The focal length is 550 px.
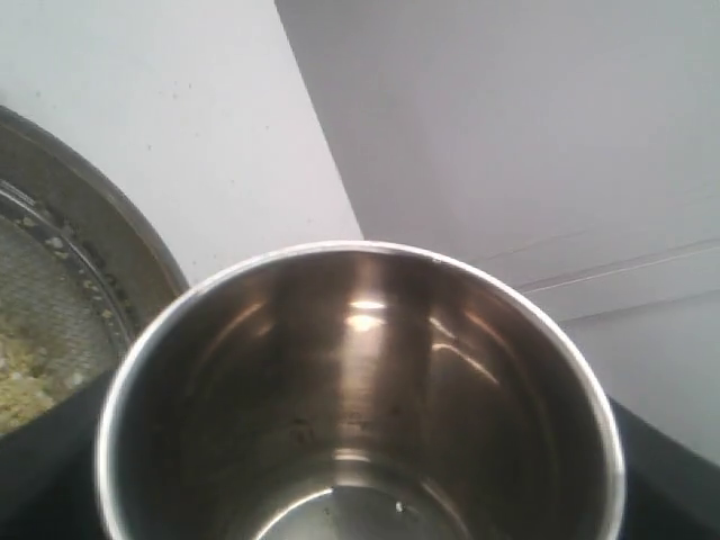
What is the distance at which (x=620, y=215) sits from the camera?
76.0cm

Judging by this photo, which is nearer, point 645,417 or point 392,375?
point 392,375

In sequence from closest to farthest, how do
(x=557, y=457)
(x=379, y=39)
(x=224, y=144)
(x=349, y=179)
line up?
(x=557, y=457) < (x=224, y=144) < (x=379, y=39) < (x=349, y=179)

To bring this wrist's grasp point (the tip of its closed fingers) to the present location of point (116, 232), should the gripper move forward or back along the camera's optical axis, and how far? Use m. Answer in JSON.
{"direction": "forward", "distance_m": 0.114}

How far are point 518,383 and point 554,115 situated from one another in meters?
0.756

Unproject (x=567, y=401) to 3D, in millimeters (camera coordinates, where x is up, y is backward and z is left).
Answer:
(-23, -82, -31)

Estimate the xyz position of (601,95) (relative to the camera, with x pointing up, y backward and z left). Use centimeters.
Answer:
(20.1, -74.3, -32.2)

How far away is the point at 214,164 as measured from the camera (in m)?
0.354

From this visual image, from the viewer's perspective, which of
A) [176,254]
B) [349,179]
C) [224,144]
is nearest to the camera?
[176,254]

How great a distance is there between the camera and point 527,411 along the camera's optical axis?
9.0cm

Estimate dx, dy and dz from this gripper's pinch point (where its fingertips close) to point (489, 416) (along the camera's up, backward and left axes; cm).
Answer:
(0.2, 2.2, -2.4)

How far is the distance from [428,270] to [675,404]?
83.1 cm

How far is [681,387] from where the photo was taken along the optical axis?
766mm

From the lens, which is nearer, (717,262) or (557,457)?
(557,457)

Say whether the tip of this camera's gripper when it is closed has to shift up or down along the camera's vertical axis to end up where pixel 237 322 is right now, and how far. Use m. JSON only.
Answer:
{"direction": "up", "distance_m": 0.019}

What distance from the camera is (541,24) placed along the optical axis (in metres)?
0.762

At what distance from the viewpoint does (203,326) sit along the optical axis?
8.7cm

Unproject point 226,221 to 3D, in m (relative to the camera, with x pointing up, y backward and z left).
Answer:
(0.016, -0.347, 0.082)

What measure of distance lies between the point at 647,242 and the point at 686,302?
0.303 ft

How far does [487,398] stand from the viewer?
0.320ft

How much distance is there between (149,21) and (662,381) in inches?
30.39

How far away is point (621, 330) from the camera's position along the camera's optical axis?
0.789 meters

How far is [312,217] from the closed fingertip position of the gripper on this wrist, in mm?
312

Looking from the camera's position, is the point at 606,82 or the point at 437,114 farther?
the point at 437,114

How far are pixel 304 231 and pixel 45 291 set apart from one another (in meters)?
0.201

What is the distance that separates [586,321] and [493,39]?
1.401ft

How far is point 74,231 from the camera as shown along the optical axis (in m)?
0.240
